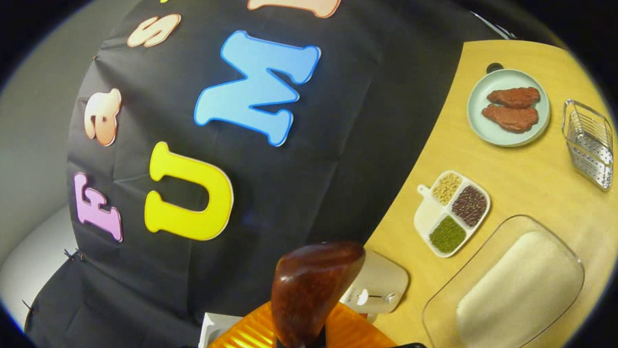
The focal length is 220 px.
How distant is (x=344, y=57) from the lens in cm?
54.3

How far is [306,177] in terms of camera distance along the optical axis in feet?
2.095

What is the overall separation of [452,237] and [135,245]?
1.060m

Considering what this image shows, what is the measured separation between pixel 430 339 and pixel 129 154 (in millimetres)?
1035

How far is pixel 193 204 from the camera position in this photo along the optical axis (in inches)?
25.56

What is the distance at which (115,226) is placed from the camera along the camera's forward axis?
64.8cm

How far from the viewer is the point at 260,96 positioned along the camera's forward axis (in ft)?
1.898

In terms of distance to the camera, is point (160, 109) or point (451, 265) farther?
point (160, 109)

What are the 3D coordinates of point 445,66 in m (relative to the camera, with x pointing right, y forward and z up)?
(0.431, 0.521, 0.407)

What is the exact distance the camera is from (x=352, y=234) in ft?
2.244

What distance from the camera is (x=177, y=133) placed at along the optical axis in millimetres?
594

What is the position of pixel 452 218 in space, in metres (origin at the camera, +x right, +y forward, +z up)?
(0.285, 0.362, -0.088)

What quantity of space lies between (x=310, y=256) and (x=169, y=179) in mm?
727

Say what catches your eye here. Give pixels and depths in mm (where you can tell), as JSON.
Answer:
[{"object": "wire basket", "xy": [591, 144]}, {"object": "desk", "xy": [543, 178]}, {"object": "spoon", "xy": [311, 298], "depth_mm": 65}, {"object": "sectioned dish", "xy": [451, 213], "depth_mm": 370}]

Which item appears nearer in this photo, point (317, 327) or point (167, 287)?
point (317, 327)

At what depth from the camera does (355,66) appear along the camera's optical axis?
0.550 m

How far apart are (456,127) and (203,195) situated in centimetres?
75.5

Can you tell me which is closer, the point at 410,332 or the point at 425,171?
the point at 410,332
